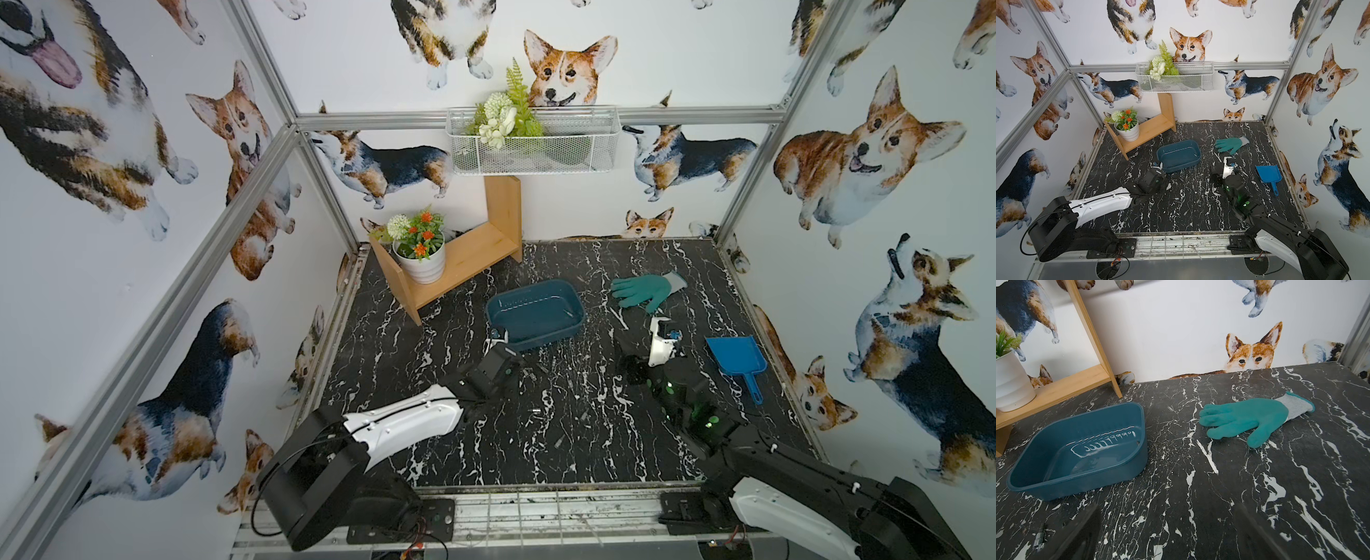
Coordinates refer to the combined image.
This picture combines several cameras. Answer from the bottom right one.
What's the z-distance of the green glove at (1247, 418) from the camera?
33.6 cm from the camera.

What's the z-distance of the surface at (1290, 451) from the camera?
29.2 cm from the camera.

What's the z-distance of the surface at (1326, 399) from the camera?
37.3 cm from the camera.

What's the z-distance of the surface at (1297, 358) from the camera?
51.1 cm from the camera.

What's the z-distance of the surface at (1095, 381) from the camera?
44.9 cm from the camera.

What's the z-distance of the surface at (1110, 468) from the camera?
23.6 cm from the camera.

